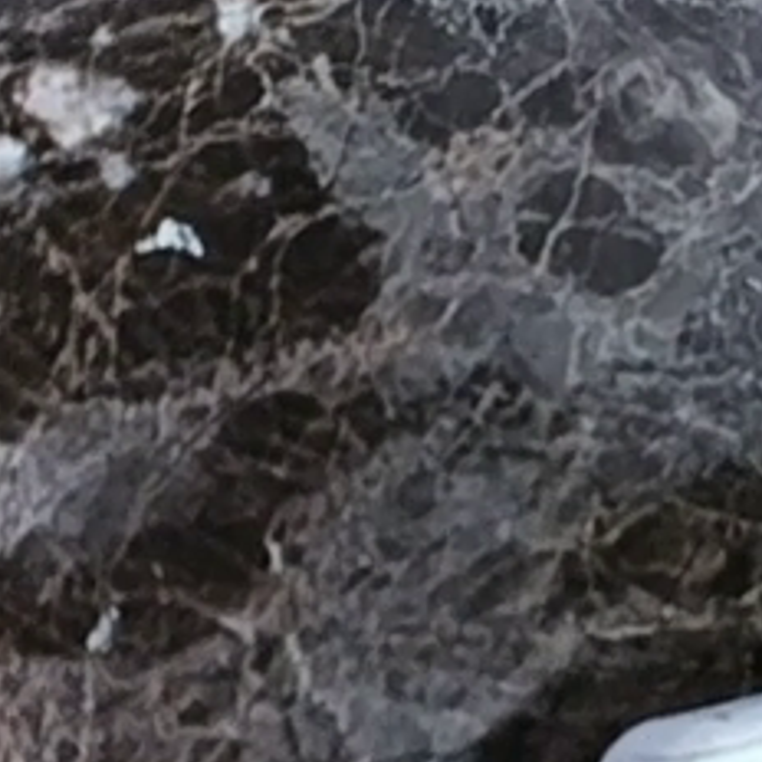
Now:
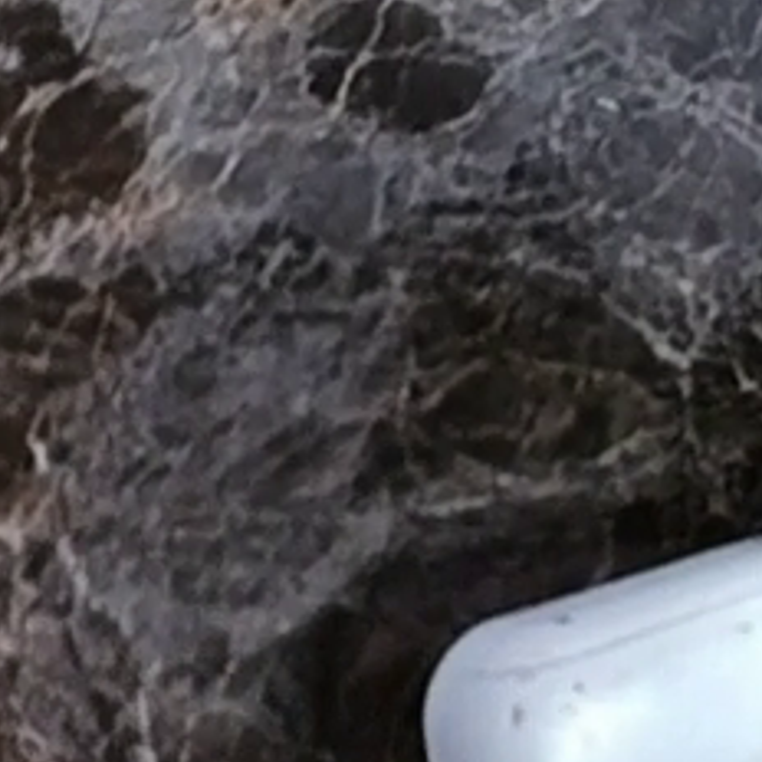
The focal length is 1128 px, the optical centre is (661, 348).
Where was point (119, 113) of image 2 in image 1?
[357, 250]
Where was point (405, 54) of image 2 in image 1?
[596, 224]
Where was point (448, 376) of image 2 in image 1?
[625, 515]
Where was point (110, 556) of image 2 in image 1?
[332, 655]
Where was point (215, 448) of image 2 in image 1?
[429, 564]
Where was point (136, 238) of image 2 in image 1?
[369, 365]
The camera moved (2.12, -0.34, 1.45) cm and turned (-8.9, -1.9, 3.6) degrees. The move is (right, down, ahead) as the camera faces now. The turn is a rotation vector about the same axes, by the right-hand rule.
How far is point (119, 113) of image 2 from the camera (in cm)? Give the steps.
Same point in image 1: (357, 250)
Lens distortion: too large to triangulate
Depth ~ 9.2 cm
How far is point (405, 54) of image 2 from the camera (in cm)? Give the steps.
Same point in image 1: (596, 224)
Lens distortion: too large to triangulate
Depth ~ 11.0 cm
